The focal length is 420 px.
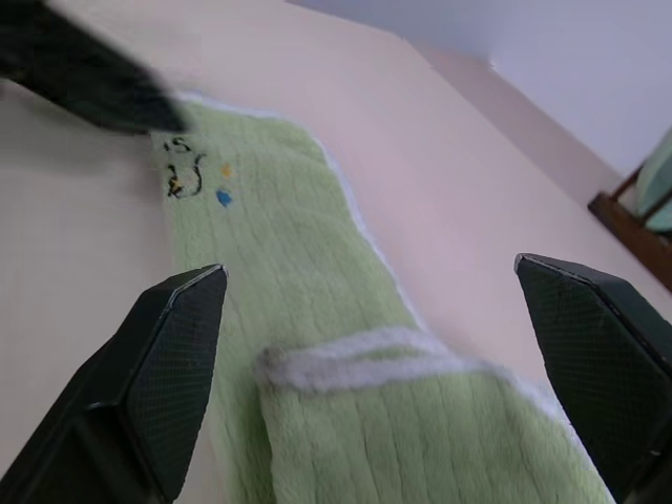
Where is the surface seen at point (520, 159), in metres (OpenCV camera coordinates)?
(0.211, -0.103, 0.459)

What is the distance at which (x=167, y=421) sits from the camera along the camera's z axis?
0.067 m

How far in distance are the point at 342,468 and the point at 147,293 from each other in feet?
0.269

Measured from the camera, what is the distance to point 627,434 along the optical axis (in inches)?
2.53

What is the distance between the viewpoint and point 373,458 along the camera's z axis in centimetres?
12.7

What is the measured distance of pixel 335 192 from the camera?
0.836 ft

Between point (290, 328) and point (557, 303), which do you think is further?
point (290, 328)

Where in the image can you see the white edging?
[357, 356]

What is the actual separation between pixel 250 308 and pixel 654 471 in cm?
13.2

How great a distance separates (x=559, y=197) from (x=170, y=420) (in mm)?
441

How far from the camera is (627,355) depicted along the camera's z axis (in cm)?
6.4

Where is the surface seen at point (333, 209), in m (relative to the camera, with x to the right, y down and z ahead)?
(0.002, -0.025, 0.242)

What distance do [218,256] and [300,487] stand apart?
10.1 centimetres

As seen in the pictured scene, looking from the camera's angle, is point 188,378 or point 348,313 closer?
point 188,378

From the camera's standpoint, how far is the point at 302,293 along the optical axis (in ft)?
0.597

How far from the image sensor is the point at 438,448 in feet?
0.436

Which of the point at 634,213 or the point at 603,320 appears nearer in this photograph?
the point at 603,320

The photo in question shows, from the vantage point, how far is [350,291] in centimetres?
19.2
